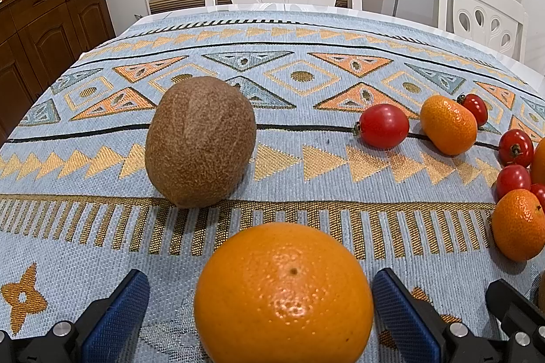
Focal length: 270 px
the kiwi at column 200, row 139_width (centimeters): 4.5
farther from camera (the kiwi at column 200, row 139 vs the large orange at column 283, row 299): kiwi
